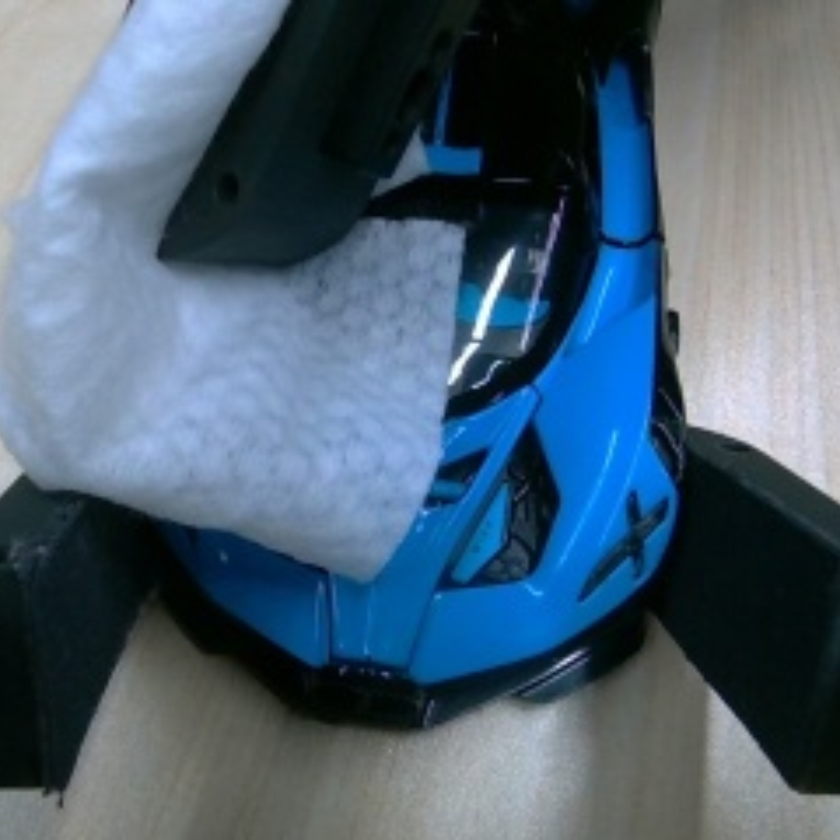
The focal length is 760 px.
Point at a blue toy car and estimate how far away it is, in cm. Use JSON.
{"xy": [498, 610], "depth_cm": 7.8}
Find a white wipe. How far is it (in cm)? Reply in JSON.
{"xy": [215, 393], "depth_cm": 6.8}
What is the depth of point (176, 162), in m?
0.069
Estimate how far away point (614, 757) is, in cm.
9.4
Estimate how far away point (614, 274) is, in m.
0.089
